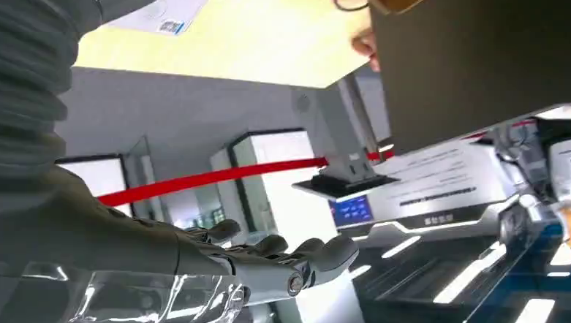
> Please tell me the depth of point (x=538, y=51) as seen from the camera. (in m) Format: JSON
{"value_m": 0.235}
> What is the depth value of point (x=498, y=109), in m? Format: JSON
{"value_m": 0.249}
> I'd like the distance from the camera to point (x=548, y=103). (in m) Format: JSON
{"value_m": 0.227}
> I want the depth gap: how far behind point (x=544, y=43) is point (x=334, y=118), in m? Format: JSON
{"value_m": 1.353}
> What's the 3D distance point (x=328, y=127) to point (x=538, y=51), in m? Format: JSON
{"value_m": 1.319}
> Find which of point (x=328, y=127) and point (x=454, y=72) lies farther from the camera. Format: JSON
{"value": "point (x=328, y=127)"}
